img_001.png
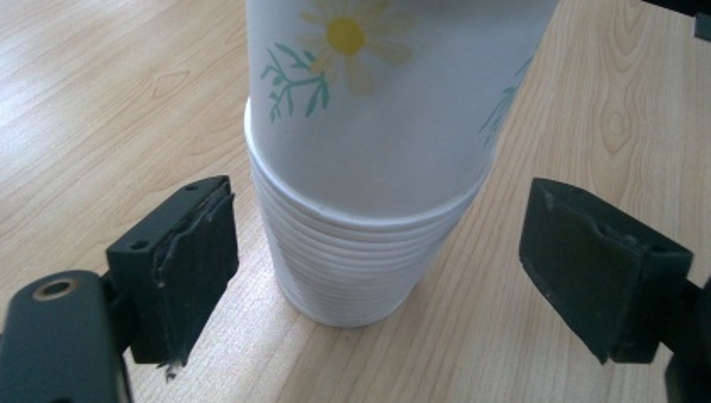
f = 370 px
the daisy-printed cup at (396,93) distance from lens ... 6.7 cm.
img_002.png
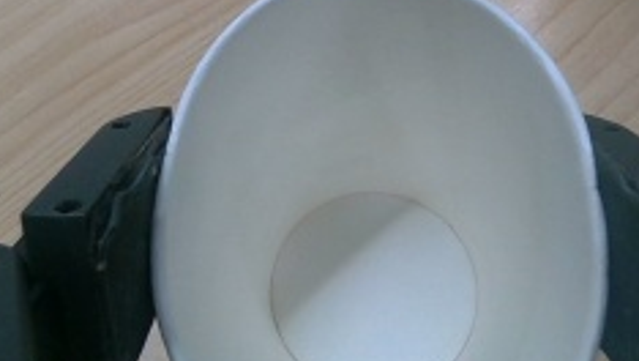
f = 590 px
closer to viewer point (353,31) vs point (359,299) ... Point (353,31).
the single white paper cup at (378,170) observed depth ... 14.8 cm.
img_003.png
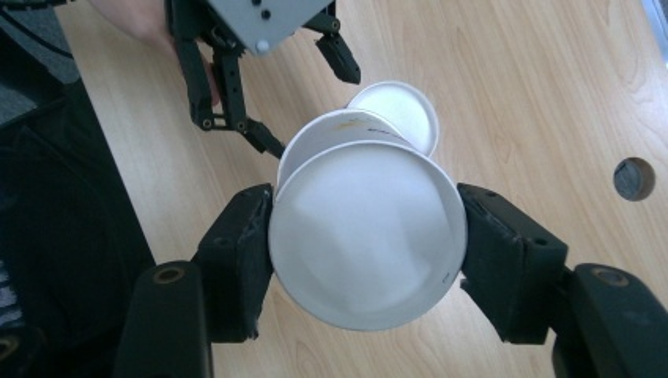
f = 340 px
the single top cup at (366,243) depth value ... 8.9 cm.
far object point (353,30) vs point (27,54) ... Point (27,54).
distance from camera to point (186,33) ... 19.1 cm.
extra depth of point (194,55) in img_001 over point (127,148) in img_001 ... 4.8 cm.
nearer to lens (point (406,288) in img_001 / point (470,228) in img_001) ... Point (406,288) in img_001.
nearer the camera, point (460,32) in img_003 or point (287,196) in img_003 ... Point (287,196) in img_003.
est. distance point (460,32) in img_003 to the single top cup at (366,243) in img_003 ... 35.8 cm.
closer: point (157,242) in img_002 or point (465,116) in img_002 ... Point (157,242) in img_002.
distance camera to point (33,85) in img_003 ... 51.2 cm.
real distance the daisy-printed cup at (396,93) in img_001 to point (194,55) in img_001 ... 24.1 cm.
